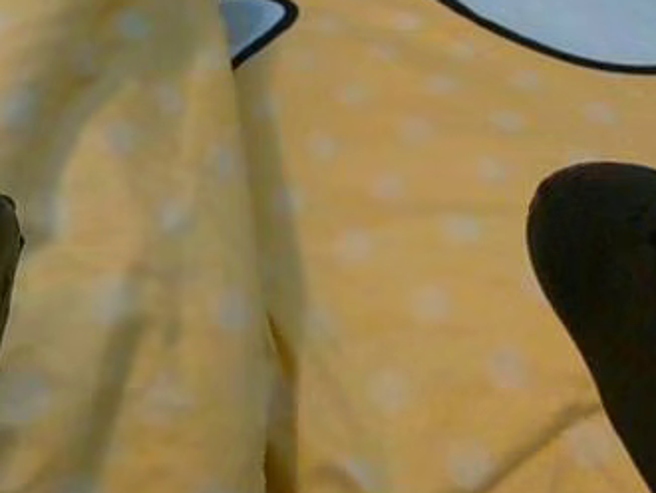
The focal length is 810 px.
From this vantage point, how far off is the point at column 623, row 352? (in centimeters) 9.4 centimeters
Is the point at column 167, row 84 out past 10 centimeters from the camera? yes
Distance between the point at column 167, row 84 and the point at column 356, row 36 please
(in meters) 0.102 meters
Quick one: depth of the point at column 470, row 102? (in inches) 11.1 inches
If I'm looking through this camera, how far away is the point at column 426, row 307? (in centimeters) 22.7 centimeters
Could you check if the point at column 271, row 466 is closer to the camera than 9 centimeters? no
